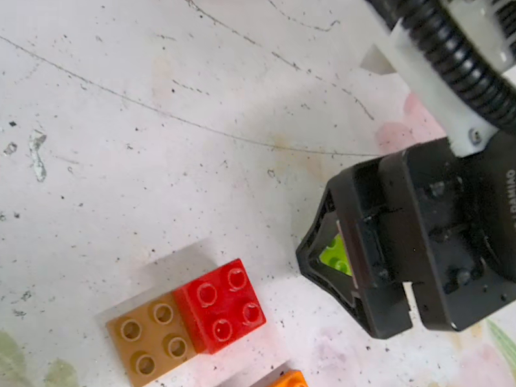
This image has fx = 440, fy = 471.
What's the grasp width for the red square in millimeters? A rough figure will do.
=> 35
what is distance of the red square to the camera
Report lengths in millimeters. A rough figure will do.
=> 198
